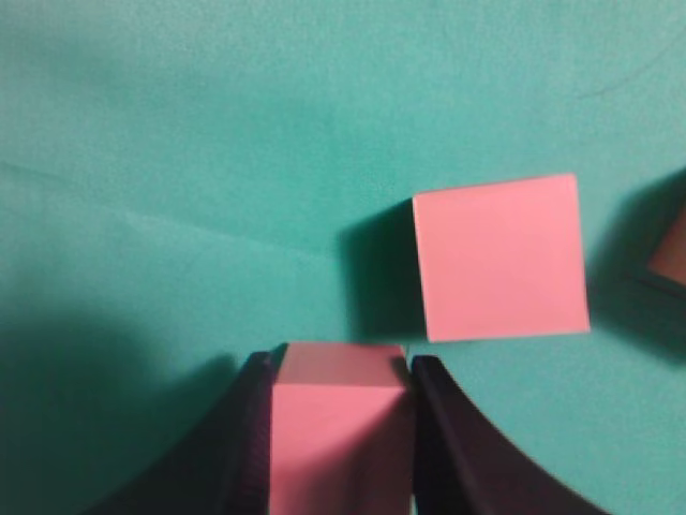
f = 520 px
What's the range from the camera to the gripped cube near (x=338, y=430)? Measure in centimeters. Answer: 10.9
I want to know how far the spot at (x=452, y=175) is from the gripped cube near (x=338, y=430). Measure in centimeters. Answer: 6.7
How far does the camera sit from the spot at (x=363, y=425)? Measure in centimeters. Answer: 10.9
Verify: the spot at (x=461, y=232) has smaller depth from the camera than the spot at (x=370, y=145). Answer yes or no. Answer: yes
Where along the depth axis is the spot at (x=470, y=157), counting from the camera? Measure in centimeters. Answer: 13.2
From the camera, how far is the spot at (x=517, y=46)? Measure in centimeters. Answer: 12.7
